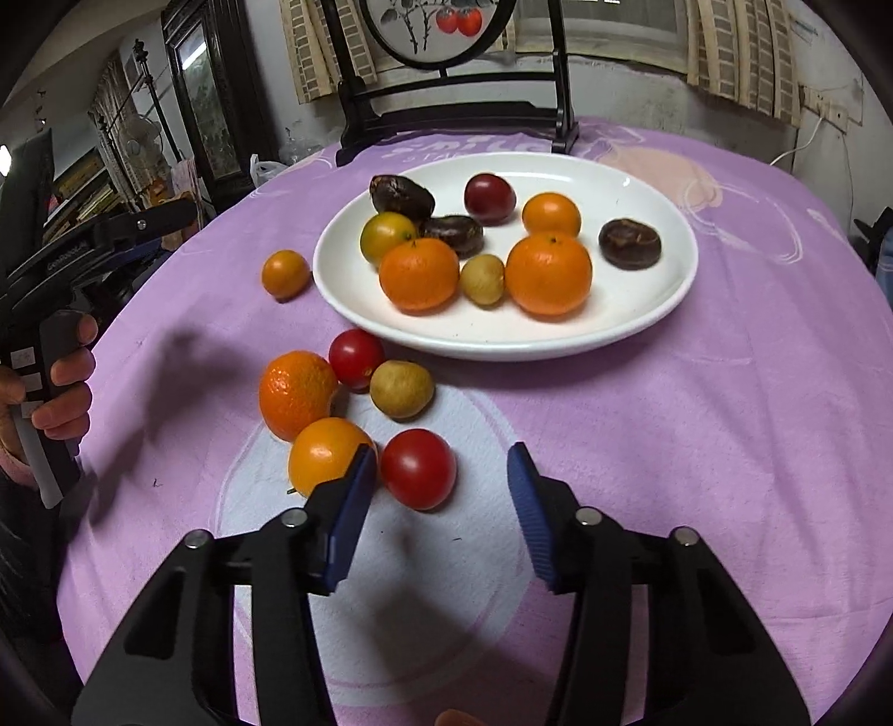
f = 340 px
the red tomato located at (417, 459) grasp width - 0.03 m
the smooth orange fruit located at (299, 384)/the red tomato located at (417, 459) closer to camera - the red tomato
the white plate located at (624, 303) or the purple cloth farther away - the white plate
